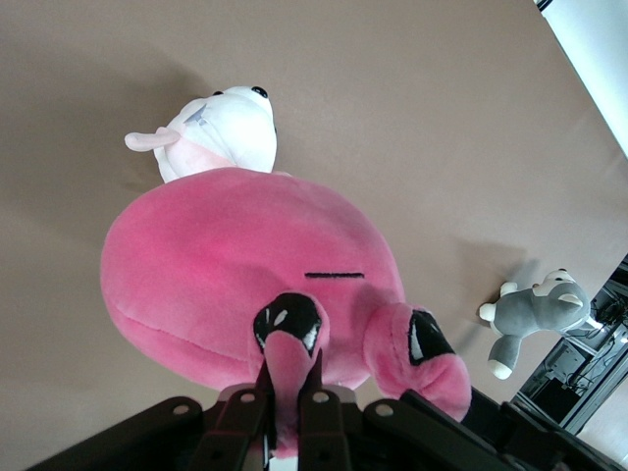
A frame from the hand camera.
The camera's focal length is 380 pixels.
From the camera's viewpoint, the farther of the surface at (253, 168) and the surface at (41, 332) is the surface at (41, 332).
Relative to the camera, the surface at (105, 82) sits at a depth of 41 centimetres.
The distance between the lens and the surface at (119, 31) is 40 centimetres.
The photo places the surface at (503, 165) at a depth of 72 centimetres.
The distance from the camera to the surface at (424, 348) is 16 centimetres.
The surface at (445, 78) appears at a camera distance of 59 centimetres.
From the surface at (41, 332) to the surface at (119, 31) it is 38 centimetres.
